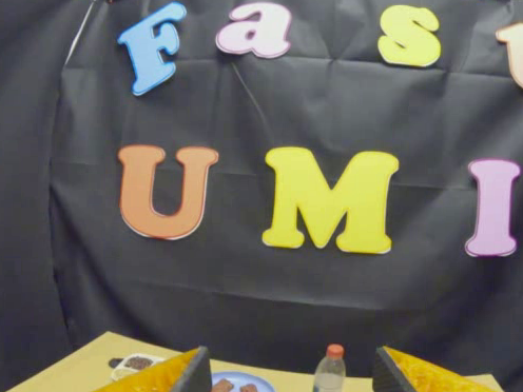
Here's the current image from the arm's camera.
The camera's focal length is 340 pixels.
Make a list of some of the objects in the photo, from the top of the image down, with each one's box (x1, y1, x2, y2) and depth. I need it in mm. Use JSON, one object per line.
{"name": "blue letter", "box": [118, 2, 187, 96], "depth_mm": 973}
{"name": "pink letter", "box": [215, 2, 292, 59], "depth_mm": 931}
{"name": "yellow letter", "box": [377, 5, 442, 67], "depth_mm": 875}
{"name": "orange letter", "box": [118, 144, 218, 240], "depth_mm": 963}
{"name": "yellow letter", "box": [263, 148, 399, 254], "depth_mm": 910}
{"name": "pink letter", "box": [465, 159, 521, 257], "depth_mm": 848}

